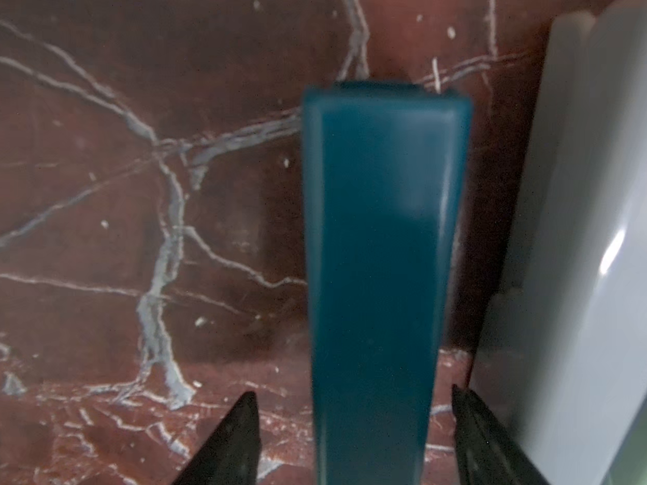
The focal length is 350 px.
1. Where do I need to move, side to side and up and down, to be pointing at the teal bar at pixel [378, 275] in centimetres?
0.4 centimeters right / 4.8 centimeters up
